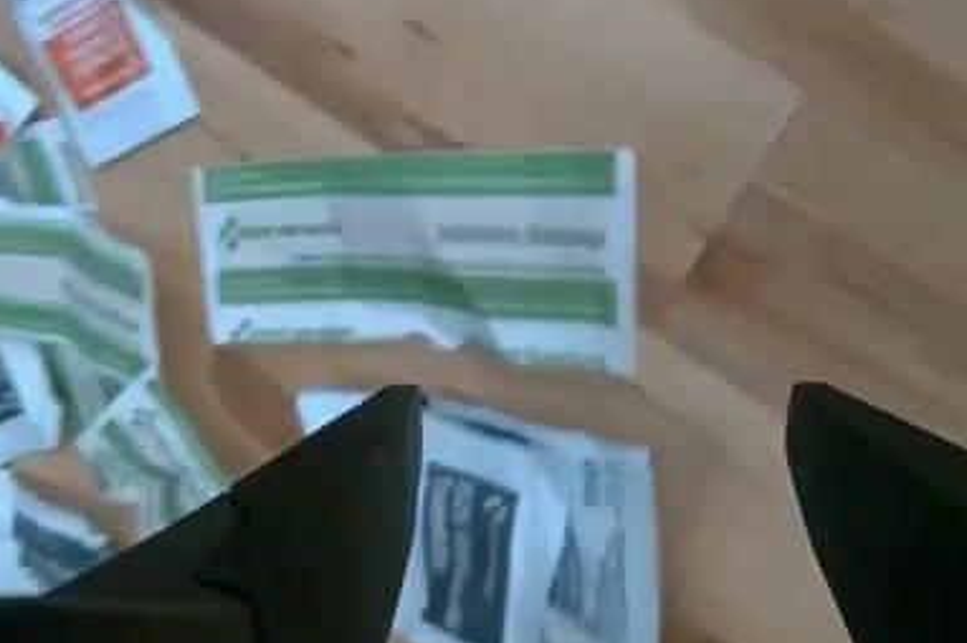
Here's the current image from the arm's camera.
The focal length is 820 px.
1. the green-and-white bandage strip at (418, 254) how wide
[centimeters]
3.3 centimeters
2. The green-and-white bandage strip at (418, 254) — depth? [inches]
5.6 inches
